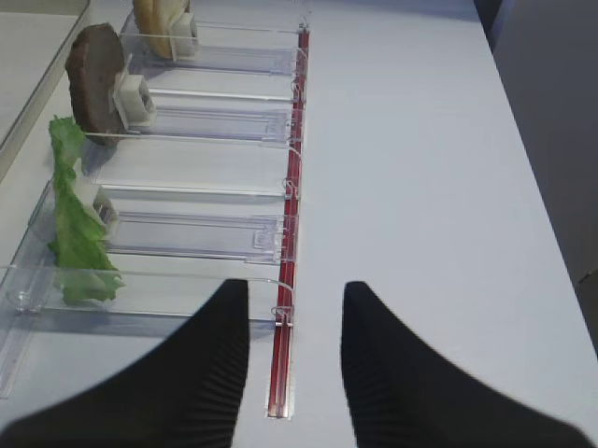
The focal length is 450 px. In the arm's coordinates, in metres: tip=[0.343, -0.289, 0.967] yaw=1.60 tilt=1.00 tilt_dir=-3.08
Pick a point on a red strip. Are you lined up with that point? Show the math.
Red strip: pixel (283, 333)
Where the gripper would land if lowered vertically: (313, 428)
Gap right in the picture ≈ -0.018 m
Gap up in the picture ≈ 0.056 m
Picture right, in the arm's axes = (cos(yaw), sin(yaw)) = (cos(1.60), sin(1.60)) = (-0.029, 1.000)
Picture up, in the arm's axes = (-sin(yaw), cos(yaw)) = (-1.000, -0.029)
Move = gap right * picture right + gap up * picture up = -0.018 * (-0.029, 1.000) + 0.056 * (-1.000, -0.029) = (-0.055, -0.020) m
New position = tip + move = (0.343, -0.289) + (-0.055, -0.020) = (0.288, -0.309) m
Distance to move = sqrt((-0.055)^2 + (-0.020)^2) = 0.059 m
Lined up (within 0.02 m)? 0.059 >= 0.02, so no
